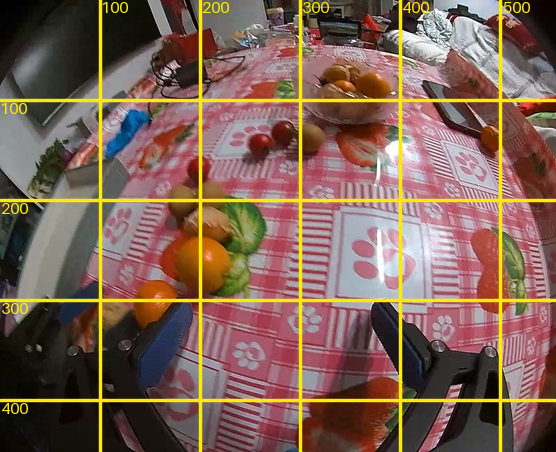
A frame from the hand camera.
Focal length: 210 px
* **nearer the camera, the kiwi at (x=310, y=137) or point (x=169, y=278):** Point (x=169, y=278).
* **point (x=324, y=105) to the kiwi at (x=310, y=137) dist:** 5.0 centimeters.
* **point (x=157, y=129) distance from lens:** 26.4 centimeters.
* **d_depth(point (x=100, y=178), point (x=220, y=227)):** 8.7 centimeters.
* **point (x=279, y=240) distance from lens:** 14.8 centimeters.
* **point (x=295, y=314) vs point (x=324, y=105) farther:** Point (x=324, y=105).
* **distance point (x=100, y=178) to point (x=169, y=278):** 22.4 centimeters.
